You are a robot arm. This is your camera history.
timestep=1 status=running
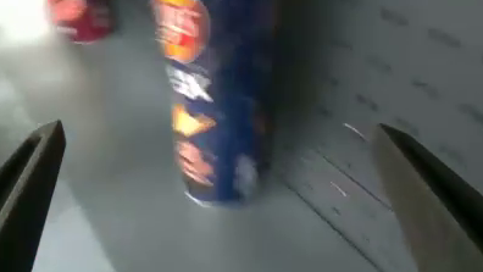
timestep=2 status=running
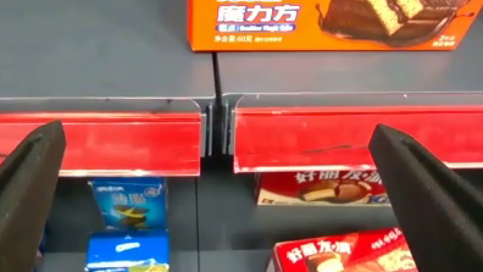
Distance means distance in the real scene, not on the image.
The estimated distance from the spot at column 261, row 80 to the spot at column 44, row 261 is 46 centimetres.
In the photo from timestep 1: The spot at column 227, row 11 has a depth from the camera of 21 centimetres.
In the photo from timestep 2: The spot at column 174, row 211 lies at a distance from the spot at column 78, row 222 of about 14 centimetres.
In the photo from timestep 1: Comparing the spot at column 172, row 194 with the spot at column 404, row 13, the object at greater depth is the spot at column 172, row 194.
